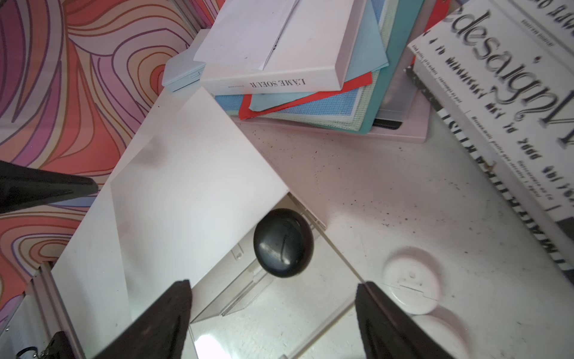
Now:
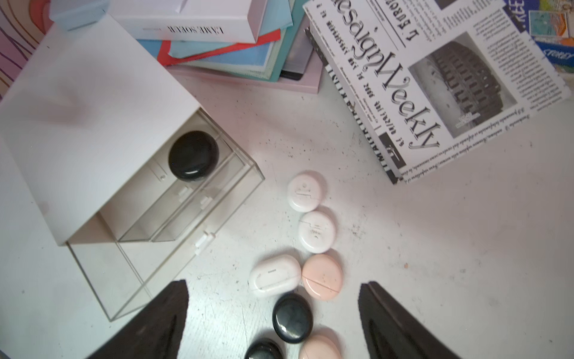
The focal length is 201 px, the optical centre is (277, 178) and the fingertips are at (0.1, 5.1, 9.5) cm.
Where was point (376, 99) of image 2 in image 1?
[545, 163]
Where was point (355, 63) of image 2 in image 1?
[499, 110]
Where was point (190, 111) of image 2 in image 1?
[278, 195]
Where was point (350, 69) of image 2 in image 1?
[489, 118]
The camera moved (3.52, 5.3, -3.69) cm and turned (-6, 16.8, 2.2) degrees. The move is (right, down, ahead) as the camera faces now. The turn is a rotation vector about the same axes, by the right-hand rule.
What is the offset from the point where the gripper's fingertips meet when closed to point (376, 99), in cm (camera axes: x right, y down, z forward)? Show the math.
In image 1: (545, 163)
Lens distortion: small
With the camera's turn undone = (545, 163) rotated by (6, -16.8, -2.2) degrees = (426, 141)
Shift in x = 426 - 376 = 50 px
Pixels from centre = 426 - 277 = 149 px
Depth = (focal length * move right - pixels from centre * move ahead) / shift = (201 * 3.52 - 149 * (-3.69)) / 50 = (707.52 - (-549.81)) / 50 = 1257.33 / 50 = 25.1 cm
Right of the camera ~ 12.4 cm
Down from the camera ~ -9.3 cm
From the fingertips = (right, down, depth) - fingertips = (12.4, -9.3, 25.1) - (0.1, 5.1, 9.5) = (12.3, -14.4, 15.6) cm
Between the fingers? no
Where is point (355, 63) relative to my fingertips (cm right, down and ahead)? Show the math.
In image 1: (499, 110)
Lens distortion: small
With the camera's turn undone = (499, 110) rotated by (6, -16.8, -2.2) degrees = (401, 98)
Shift in x = 401 - 355 = 46 px
Pixels from centre = 401 - 277 = 124 px
Depth = (focal length * move right - pixels from centre * move ahead) / shift = (201 * 3.52 - 124 * (-3.69)) / 46 = (707.52 - (-457.56)) / 46 = 1165.08 / 46 = 25.3 cm
Right of the camera ~ 9.9 cm
Down from the camera ~ -13.5 cm
From the fingertips = (right, down, depth) - fingertips = (9.9, -13.5, 25.3) - (0.1, 5.1, 9.5) = (9.8, -18.6, 15.8) cm
Between the fingers? no
